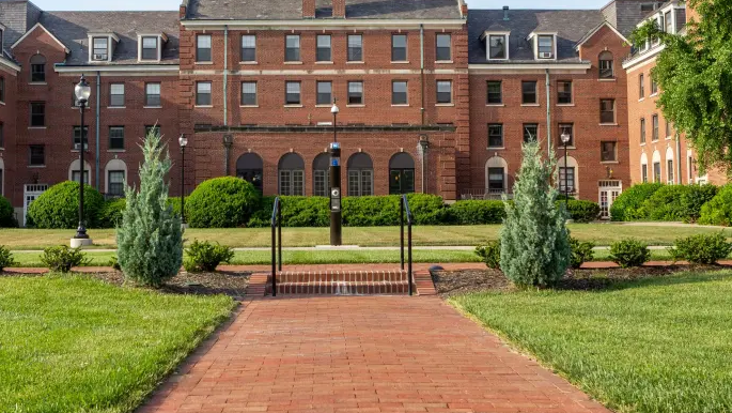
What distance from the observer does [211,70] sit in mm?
43824

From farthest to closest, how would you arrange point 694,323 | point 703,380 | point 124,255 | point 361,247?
1. point 361,247
2. point 124,255
3. point 694,323
4. point 703,380

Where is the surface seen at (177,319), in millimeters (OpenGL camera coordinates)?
(-2335, -1400, -9664)

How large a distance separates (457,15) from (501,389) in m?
40.6

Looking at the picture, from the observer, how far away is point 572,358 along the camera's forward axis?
7.29 meters

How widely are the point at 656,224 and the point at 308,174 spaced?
57.9ft

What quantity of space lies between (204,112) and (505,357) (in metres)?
38.2

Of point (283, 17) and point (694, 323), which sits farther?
point (283, 17)

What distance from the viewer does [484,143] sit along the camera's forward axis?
1886 inches

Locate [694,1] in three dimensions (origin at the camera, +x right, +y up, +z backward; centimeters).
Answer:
(1027, 644, -2543)

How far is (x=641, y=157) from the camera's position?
47.9 m

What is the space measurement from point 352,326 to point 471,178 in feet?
126

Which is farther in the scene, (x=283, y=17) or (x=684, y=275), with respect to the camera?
(x=283, y=17)

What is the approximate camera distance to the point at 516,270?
12817 millimetres

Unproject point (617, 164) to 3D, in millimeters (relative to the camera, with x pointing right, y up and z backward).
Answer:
(15333, 2614, -49556)

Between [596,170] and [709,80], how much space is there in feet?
86.2

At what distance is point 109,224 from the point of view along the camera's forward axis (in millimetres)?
32516

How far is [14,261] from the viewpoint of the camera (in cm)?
1612

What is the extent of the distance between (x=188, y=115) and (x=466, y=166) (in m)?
16.4

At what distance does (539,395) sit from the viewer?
20.5 feet

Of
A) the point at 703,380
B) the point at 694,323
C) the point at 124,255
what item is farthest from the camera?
the point at 124,255

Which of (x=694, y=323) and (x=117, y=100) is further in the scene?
(x=117, y=100)

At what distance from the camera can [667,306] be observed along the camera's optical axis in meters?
10.9
